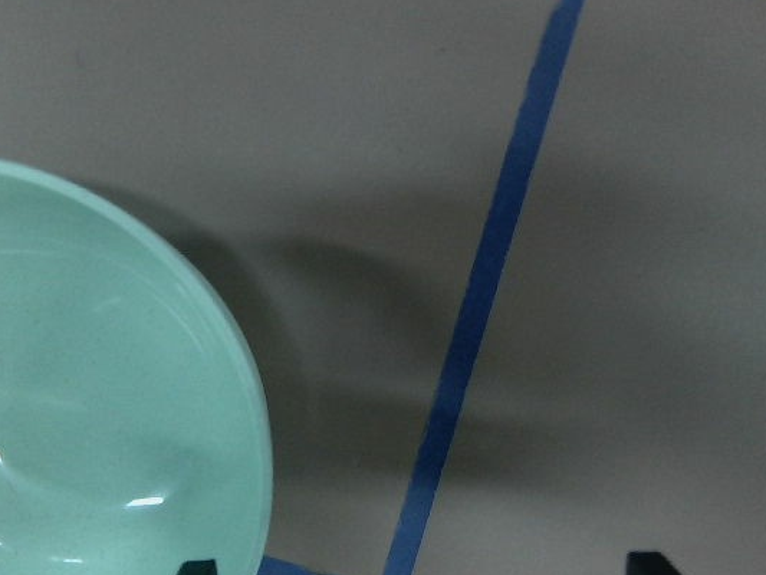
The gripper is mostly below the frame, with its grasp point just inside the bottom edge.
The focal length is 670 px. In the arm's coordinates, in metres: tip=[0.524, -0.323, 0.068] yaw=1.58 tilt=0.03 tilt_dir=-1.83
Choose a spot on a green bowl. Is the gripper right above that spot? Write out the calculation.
Green bowl: pixel (85, 430)
Where the gripper would land: (410, 482)
Gap right in the picture ≈ -0.107 m
Gap up in the picture ≈ 0.020 m
Picture right, in the arm's axes = (cos(yaw), sin(yaw)) = (cos(1.58), sin(1.58)) = (-0.009, 1.000)
Picture up, in the arm's axes = (-sin(yaw), cos(yaw)) = (-1.000, -0.009)
Move = gap right × picture right + gap up × picture up = -0.107 × (-0.009, 1.000) + 0.020 × (-1.000, -0.009) = (-0.019, -0.107) m
Goal = tip + move = (0.524, -0.323) + (-0.019, -0.107) = (0.505, -0.430) m
Distance to move = √((-0.019)² + (-0.107)²) = 0.109 m
Lined up (within 0.02 m)? 0.109 ≥ 0.02, so no
